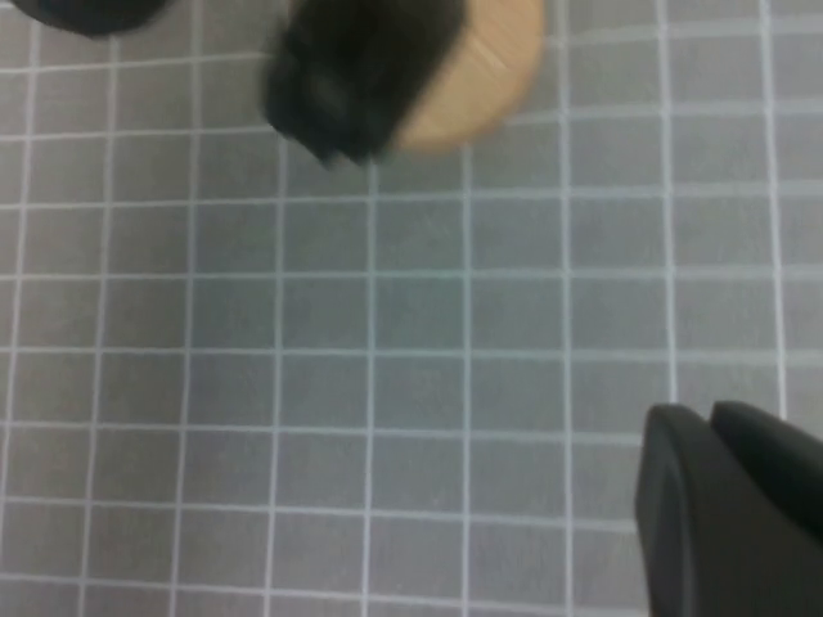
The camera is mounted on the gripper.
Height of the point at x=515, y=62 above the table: 0.019 m.
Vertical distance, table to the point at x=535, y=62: 0.019 m.
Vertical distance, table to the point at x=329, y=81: 0.170 m.
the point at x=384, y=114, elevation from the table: 0.159 m.
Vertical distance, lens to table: 0.385 m.
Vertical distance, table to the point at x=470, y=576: 0.000 m.
